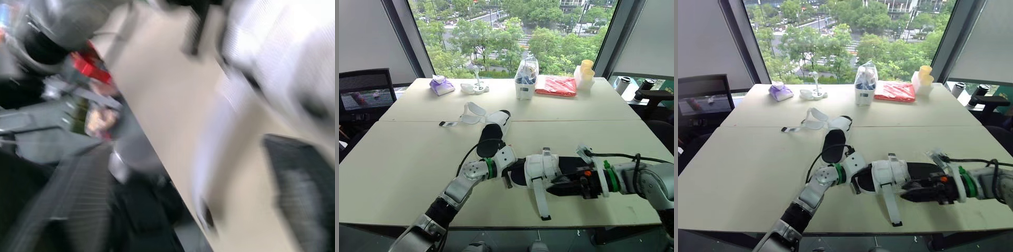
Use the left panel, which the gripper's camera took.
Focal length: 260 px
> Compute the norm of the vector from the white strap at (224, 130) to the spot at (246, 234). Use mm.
68 mm
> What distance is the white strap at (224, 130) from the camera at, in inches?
7.2 in
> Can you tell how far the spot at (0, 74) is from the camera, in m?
0.273 m
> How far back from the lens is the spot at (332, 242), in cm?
6.6 cm
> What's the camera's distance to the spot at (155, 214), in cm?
36.8 cm
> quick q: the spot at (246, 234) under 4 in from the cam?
no
